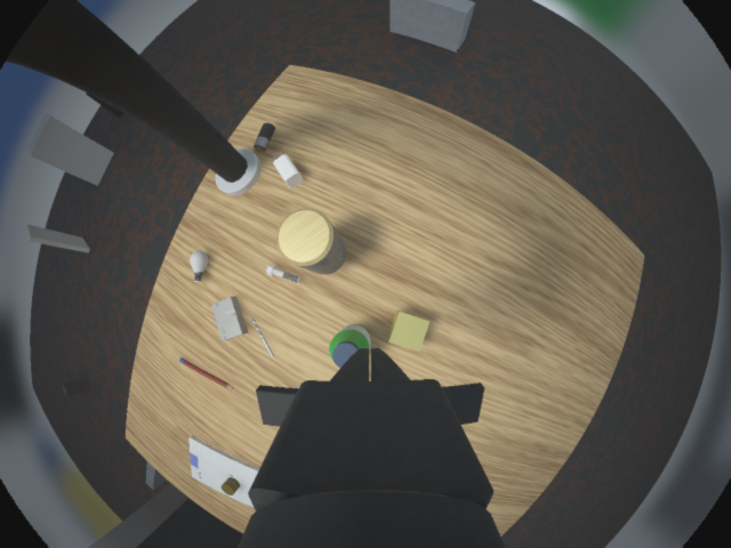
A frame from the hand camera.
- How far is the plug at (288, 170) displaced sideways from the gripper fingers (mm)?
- Looks like 126 millimetres to the left.
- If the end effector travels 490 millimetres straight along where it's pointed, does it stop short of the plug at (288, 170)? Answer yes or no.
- no
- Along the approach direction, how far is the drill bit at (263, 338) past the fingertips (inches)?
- Approximately 8.2 inches.
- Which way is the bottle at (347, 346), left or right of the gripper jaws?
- Left for the bottle at (347, 346).
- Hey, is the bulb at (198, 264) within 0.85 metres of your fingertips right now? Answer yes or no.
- yes
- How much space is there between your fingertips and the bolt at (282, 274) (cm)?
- Around 25.6 centimetres, I'd say.
